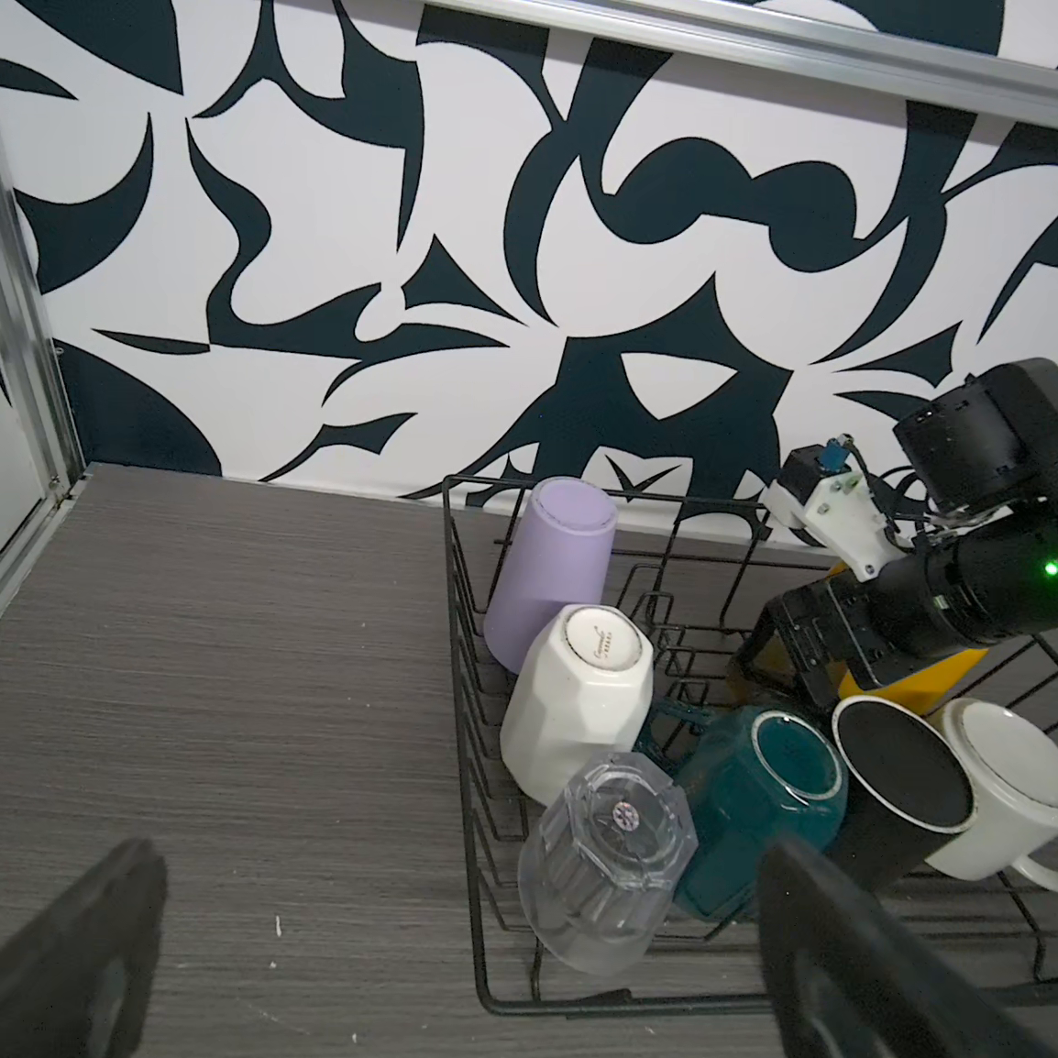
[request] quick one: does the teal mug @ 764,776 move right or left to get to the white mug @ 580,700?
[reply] Left
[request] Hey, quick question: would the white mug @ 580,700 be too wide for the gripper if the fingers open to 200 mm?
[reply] No
